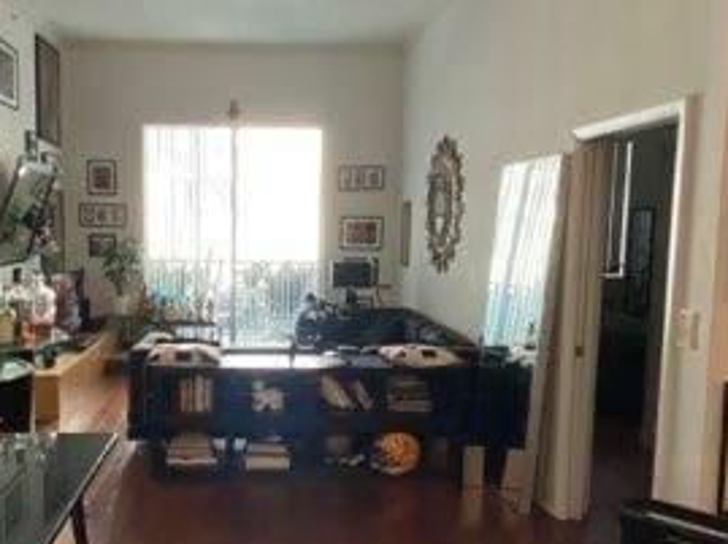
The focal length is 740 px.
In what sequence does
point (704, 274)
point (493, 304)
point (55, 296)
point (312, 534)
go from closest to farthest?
1. point (704, 274)
2. point (312, 534)
3. point (493, 304)
4. point (55, 296)

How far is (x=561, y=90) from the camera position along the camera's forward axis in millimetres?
4009

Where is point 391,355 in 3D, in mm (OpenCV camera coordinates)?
(137, 511, 4544)

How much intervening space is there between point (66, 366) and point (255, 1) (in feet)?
10.9

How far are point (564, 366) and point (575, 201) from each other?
0.84 meters

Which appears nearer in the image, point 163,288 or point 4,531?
point 4,531

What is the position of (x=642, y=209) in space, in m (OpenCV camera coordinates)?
(2.10, -0.48, 6.05)

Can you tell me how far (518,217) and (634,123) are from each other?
4.14 feet

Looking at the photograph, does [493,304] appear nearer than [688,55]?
No

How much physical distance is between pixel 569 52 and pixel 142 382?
296 centimetres

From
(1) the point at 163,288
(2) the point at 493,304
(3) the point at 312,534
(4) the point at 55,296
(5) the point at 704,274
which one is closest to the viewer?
(5) the point at 704,274

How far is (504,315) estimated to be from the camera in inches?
184

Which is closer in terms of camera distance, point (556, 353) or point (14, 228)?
point (556, 353)

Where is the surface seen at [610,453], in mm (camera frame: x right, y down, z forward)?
(1649, 1249, 5331)

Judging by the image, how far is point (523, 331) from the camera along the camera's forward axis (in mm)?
4390

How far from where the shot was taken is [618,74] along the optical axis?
3405mm

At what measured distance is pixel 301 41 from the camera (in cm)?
748

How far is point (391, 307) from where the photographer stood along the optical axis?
7666 millimetres

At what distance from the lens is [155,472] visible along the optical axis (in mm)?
4334

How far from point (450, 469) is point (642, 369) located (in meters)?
2.11

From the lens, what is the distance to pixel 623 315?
6160mm

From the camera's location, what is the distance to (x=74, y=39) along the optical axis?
7.21 metres

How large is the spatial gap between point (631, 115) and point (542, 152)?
1.01m
